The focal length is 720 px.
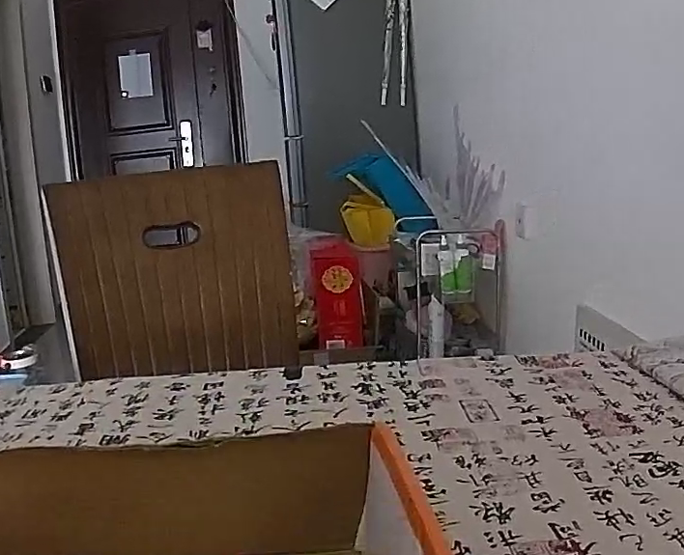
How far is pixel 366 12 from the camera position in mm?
2897

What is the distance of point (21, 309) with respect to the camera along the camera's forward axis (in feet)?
11.51

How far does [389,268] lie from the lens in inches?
85.72

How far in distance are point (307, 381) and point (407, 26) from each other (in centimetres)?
262.4

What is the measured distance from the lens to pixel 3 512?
30.1 cm

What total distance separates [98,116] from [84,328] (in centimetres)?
379.5

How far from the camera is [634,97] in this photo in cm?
120.9

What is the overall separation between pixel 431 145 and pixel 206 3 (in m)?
2.41

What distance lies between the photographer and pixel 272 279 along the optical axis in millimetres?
1179

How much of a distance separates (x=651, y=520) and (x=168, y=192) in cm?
95.0

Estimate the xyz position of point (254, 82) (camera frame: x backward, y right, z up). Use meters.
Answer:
(-4.558, -0.526, 1.280)

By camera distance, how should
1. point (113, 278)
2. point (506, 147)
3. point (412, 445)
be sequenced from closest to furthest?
point (412, 445)
point (113, 278)
point (506, 147)

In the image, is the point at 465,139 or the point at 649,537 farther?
the point at 465,139

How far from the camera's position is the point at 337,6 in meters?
2.88

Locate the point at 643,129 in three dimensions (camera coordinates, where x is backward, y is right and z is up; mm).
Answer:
(-1190, 541, 278)

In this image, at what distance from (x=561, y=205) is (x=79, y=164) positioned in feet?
12.11

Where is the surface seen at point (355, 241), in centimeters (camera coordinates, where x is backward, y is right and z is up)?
(-271.2, 5.0, 13.5)

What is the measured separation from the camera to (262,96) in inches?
180.04

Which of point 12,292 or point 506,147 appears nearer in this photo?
point 506,147

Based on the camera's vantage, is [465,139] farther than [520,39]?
Yes

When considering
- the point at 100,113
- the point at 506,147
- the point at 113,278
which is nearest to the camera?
the point at 113,278

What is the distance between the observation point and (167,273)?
112.1 centimetres

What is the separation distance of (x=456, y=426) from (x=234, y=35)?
441.6 centimetres
